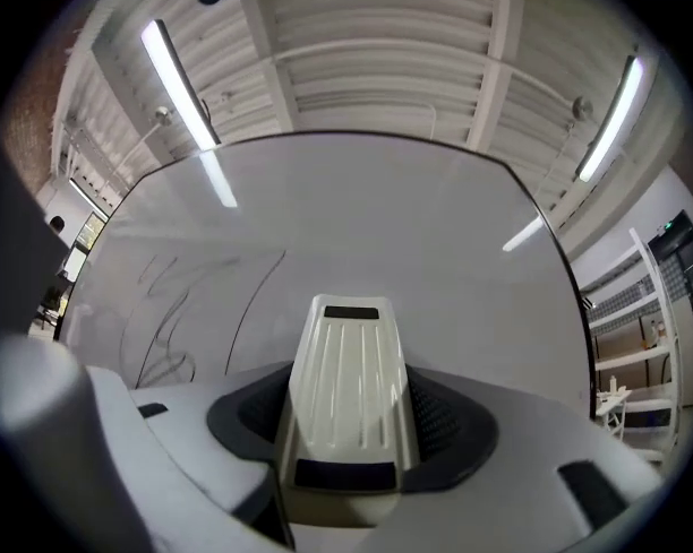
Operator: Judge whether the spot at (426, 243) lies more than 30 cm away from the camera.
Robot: No.
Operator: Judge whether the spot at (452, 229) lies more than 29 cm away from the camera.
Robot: No.
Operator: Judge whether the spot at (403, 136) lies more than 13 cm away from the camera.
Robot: Yes.
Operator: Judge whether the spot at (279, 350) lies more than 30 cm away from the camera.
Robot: No.
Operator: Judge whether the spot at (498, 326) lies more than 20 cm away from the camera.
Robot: No.
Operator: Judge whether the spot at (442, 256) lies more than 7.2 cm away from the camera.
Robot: Yes.
